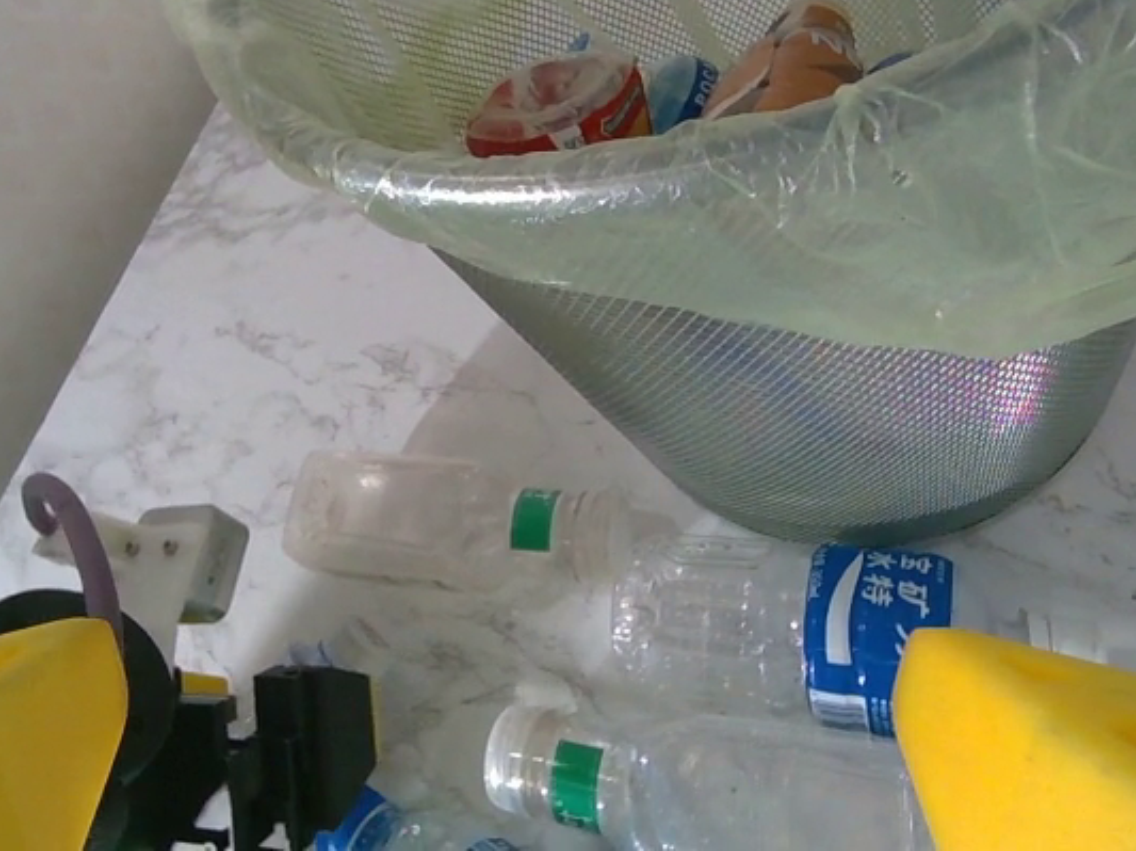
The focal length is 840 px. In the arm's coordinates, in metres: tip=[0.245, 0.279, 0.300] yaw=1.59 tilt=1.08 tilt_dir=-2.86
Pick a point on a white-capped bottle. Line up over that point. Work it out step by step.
White-capped bottle: pixel (393, 519)
Spot straight below the gripper: (830, 822)
Gap right in the image ≈ -0.173 m
Gap up in the image ≈ 0.130 m
Image right, in the arm's axes = (cos(yaw), sin(yaw)) = (cos(1.59), sin(1.59)) = (-0.019, 1.000)
Image up, in the arm's axes = (-sin(yaw), cos(yaw)) = (-1.000, -0.019)
Move = gap right × image right + gap up × image up = -0.173 × (-0.019, 1.000) + 0.130 × (-1.000, -0.019) = (-0.127, -0.175) m
Target = tip + move = (0.245, 0.279) + (-0.127, -0.175) = (0.118, 0.104) m
Length of the move = √((-0.127)² + (-0.175)²) = 0.216 m
Lined up before moving (within 0.02 m)? 0.216 ≥ 0.02, so no
